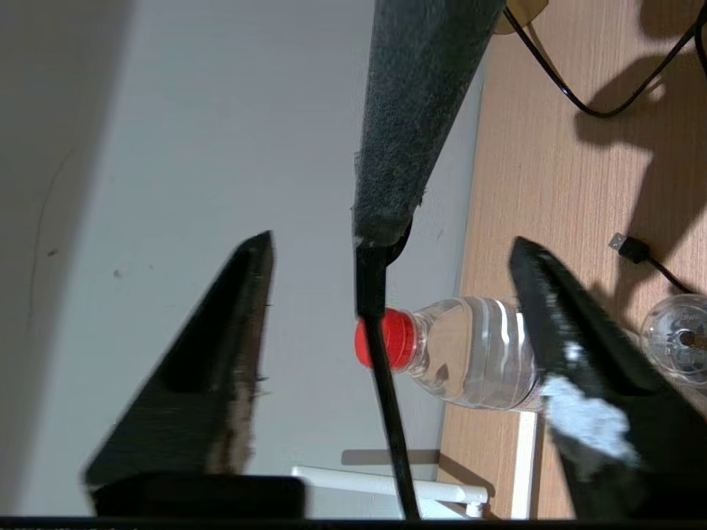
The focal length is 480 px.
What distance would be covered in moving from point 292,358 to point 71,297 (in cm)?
19.0

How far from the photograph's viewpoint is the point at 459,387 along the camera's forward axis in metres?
0.275

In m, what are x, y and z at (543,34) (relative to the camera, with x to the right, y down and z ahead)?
(0.203, -0.248, 0.513)

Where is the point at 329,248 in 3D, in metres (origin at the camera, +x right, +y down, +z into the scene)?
(-0.024, -0.016, 0.471)

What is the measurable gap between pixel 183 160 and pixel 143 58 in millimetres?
90

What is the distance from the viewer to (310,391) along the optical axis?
452 mm

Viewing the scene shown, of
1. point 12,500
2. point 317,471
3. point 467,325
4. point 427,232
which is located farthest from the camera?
point 427,232

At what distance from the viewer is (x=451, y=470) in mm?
498

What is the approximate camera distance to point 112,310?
379 mm

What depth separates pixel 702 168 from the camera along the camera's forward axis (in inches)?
13.14

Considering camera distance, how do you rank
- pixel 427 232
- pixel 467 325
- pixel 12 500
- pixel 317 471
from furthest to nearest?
1. pixel 427 232
2. pixel 317 471
3. pixel 12 500
4. pixel 467 325

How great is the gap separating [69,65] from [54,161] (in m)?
0.079

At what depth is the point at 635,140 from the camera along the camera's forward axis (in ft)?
1.269

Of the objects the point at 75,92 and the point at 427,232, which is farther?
the point at 427,232

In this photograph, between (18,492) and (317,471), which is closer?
(18,492)

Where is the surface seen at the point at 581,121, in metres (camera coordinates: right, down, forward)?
(0.211, -0.133, 0.443)

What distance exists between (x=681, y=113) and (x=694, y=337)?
0.661ft

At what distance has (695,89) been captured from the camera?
1.149 feet

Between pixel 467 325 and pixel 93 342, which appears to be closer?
pixel 467 325

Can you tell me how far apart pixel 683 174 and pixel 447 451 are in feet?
1.134

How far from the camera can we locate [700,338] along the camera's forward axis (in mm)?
241

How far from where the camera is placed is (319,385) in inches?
17.96

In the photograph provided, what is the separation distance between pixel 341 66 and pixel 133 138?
0.716 feet
